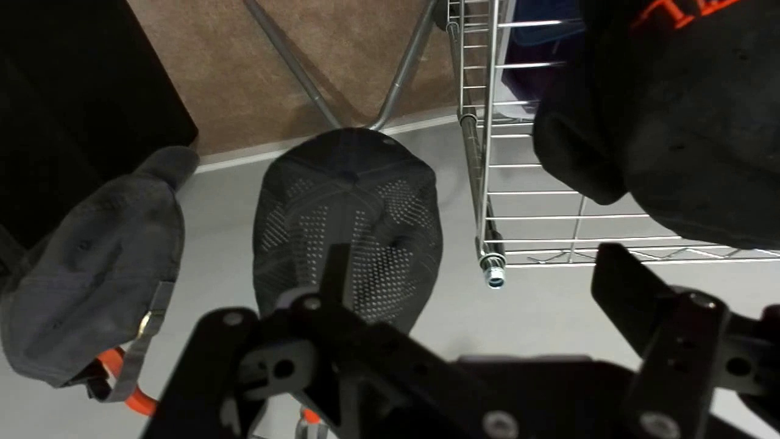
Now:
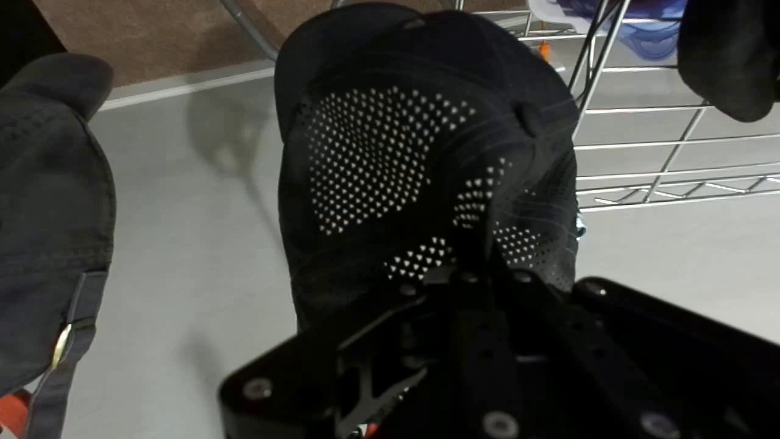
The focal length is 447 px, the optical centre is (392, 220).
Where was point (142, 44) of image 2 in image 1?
[248, 118]
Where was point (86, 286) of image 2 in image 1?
[161, 290]
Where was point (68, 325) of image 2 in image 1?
[149, 312]
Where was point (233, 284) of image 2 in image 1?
hidden
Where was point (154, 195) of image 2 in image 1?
[241, 239]
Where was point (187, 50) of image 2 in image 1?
[282, 123]
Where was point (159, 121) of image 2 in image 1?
[254, 179]
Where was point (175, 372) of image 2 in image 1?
hidden
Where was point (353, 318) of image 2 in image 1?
on the gripper
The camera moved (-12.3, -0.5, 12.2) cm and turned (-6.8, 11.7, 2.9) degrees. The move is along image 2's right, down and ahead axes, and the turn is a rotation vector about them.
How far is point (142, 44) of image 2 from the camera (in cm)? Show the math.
In image 1: (248, 118)
Lens distortion: small
With the camera's turn undone = (248, 118) rotated by (6.8, -11.7, -2.9) degrees = (123, 58)
Shift in x = 123 − 142 = -19 px
Pixels from centre = 123 − 392 = -269 px
Depth = (focal length × move right − pixels from centre × move ahead) ÷ shift = (447 × (-12.3) − (-269) × 12.2) ÷ (-19) = (-5498.1 − (-3281.8)) ÷ (-19) = -2216.3 ÷ (-19) = 116.6 cm
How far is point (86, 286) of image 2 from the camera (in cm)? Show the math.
In image 1: (161, 290)
Lens distortion: small
With the camera's turn undone = (161, 290) rotated by (6.8, -11.7, -2.9) degrees = (37, 258)
Shift in x = 37 − 86 = -49 px
Pixels from centre = 37 − 392 = -355 px
Depth = (focal length × move right − pixels from centre × move ahead) ÷ shift = (447 × (-12.3) − (-355) × 12.2) ÷ (-49) = (-5498.1 − (-4331)) ÷ (-49) = -1167.1 ÷ (-49) = 23.8 cm
